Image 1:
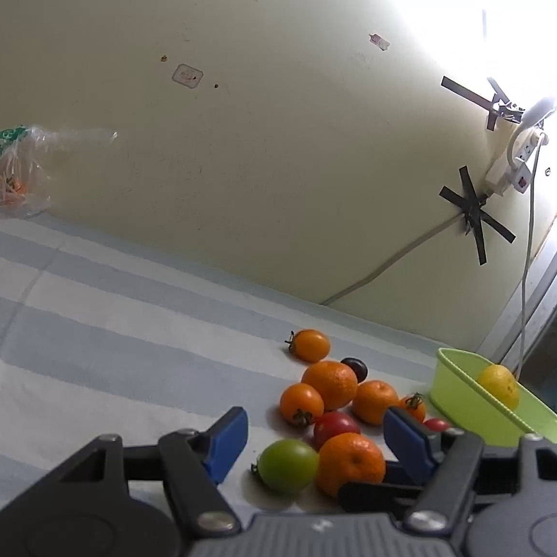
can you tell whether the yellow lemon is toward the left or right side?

right

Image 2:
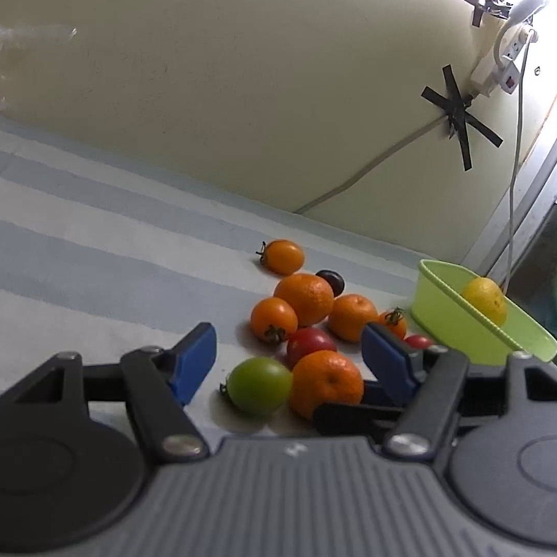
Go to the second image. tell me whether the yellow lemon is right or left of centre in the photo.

right

